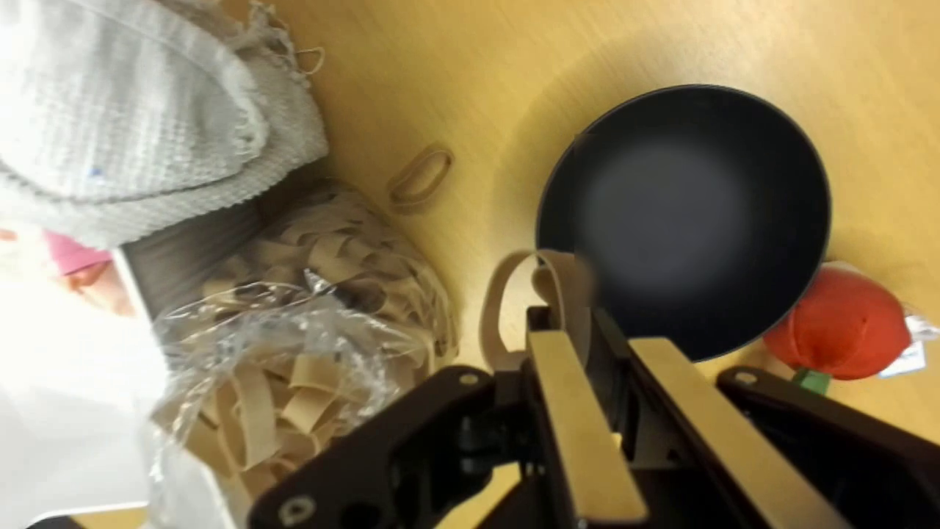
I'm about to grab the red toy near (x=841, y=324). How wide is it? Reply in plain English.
Measured across, the red toy near (x=841, y=324) comes to 6.5 cm.

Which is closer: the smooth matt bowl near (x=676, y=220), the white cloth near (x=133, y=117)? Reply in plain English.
Comparing how far the smooth matt bowl near (x=676, y=220) and the white cloth near (x=133, y=117) are from the camera, the nearer is the white cloth.

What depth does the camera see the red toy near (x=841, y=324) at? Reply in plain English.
The red toy near (x=841, y=324) sits 33.8 cm from the camera.

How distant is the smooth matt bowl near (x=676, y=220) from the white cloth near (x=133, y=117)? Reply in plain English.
The distance from the white cloth near (x=133, y=117) to the smooth matt bowl near (x=676, y=220) is 32.7 cm.

